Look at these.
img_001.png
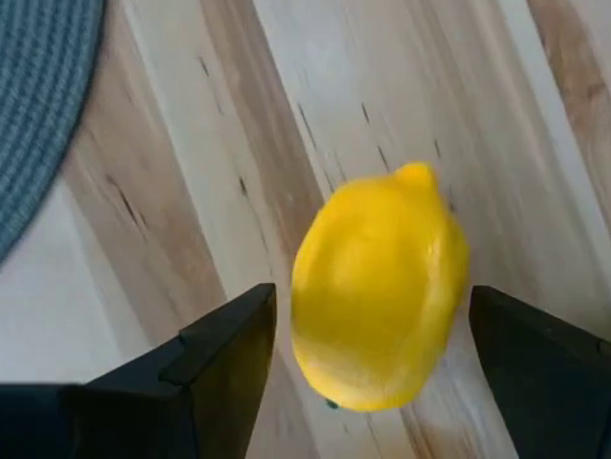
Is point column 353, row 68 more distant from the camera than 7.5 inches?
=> No
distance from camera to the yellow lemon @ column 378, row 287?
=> ~4 inches
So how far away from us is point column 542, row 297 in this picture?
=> ~5 inches
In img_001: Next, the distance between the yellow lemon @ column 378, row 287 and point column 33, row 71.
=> ~6 inches
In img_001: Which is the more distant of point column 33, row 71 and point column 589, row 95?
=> Point column 33, row 71
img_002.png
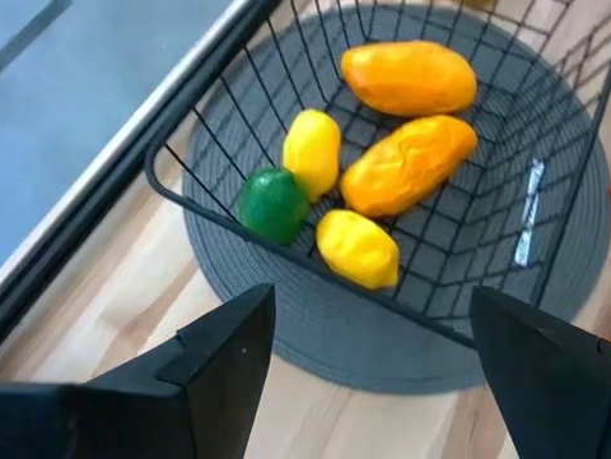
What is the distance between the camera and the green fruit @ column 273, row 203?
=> ~11 inches
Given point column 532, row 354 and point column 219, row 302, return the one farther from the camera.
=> Point column 219, row 302
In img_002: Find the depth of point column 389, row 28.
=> ~16 inches
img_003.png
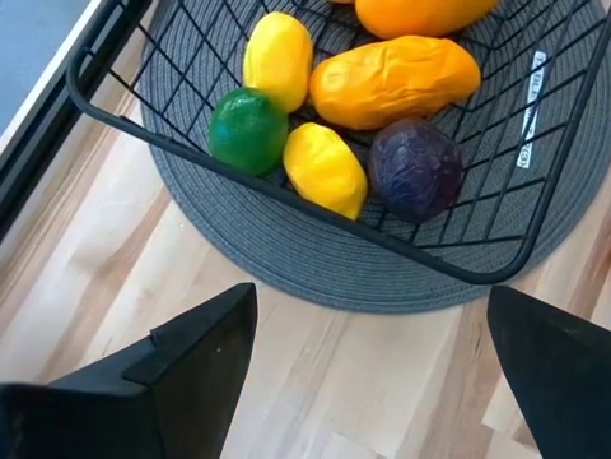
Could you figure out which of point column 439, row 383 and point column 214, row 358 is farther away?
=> Point column 439, row 383
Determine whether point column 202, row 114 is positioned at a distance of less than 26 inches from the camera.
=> Yes
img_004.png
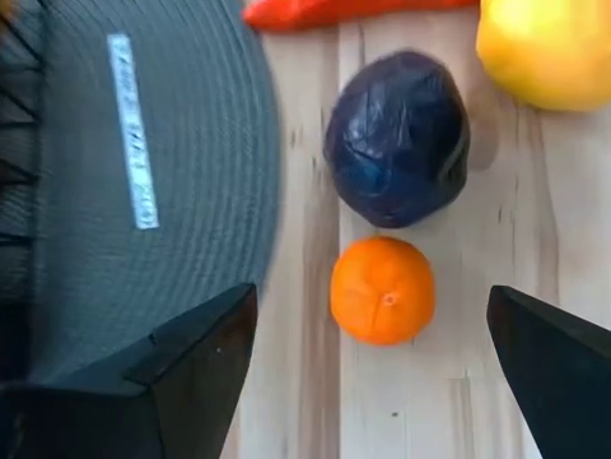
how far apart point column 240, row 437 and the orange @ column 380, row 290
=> ~4 inches
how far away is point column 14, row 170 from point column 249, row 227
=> ~5 inches
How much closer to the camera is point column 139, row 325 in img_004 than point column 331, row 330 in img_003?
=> 4 inches
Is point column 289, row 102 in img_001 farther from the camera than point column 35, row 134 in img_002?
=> No
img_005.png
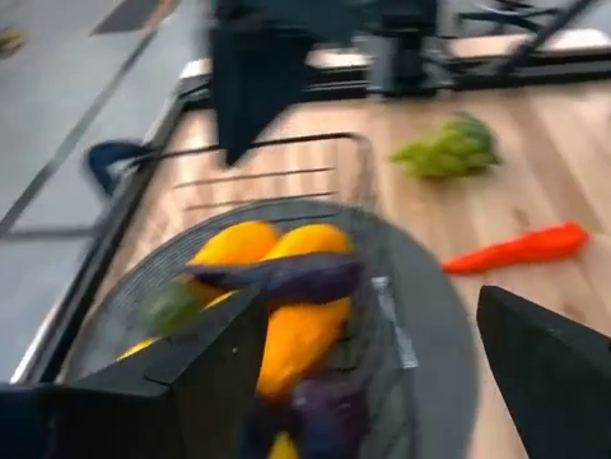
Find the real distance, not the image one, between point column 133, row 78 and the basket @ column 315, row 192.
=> ~107 inches
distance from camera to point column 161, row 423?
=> ~2 inches
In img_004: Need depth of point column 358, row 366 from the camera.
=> ~7 inches
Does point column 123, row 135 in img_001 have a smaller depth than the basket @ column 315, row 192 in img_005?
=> Yes
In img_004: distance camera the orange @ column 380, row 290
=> ~6 inches
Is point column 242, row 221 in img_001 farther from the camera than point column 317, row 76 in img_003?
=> No
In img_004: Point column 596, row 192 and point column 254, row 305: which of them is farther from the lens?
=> Point column 596, row 192
